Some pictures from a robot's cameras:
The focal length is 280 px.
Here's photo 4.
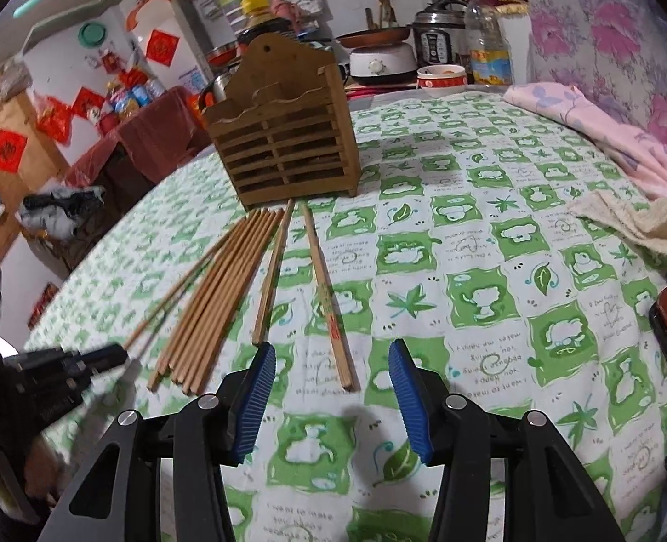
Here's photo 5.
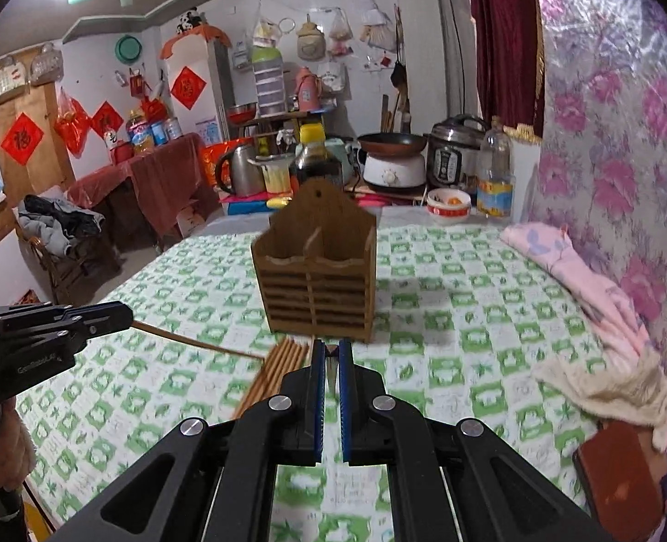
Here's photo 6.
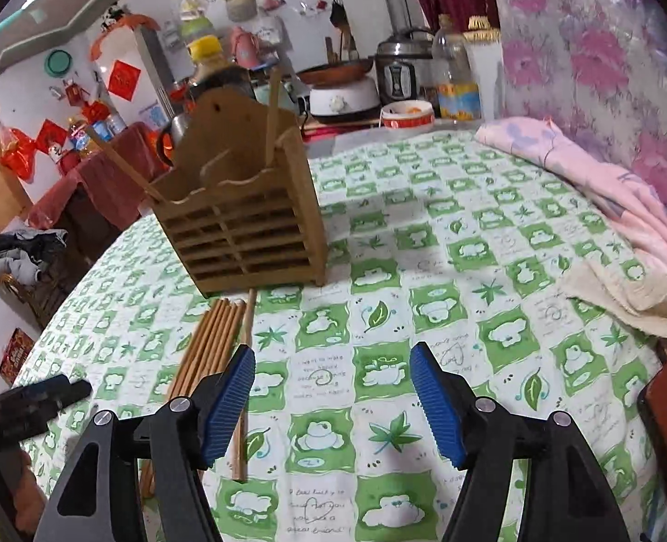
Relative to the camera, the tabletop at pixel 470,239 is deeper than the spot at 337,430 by 10.3cm.
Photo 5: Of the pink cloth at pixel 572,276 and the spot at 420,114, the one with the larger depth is the spot at 420,114.
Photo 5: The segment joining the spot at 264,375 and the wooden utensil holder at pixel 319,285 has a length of 12.7cm.
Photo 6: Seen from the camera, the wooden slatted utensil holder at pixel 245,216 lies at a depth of 22.6cm.
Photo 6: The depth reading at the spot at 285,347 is 21.6cm.
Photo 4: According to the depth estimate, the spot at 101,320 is 25.6cm from the camera.
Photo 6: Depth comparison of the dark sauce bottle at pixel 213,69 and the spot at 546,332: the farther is the dark sauce bottle at pixel 213,69.
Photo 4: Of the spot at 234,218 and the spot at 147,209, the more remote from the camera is the spot at 147,209.
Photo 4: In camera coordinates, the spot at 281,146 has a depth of 26.7cm.
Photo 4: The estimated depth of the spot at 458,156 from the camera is 29.2cm.
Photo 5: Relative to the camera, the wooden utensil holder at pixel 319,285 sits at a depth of 33.2cm.
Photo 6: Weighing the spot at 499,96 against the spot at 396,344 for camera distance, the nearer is the spot at 396,344.
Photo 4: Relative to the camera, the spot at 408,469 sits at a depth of 10.4cm.
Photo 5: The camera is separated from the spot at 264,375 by 31.5cm.
